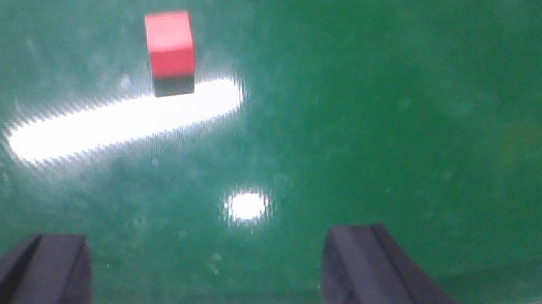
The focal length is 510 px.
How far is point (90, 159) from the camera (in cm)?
37.6
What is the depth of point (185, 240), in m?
0.341
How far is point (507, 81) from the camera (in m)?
0.408
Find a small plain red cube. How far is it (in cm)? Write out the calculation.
Position in the image: (170, 40)
Endpoints: (167, 13), (173, 77)
Size in pixels = √((173 - 167)² + (77 - 13)²) = 64 px
Actual size ≈ 5.2 cm
Distance = focal length · actual size / size in pixels = 510 · 5.2 / 64 = 41.4 cm
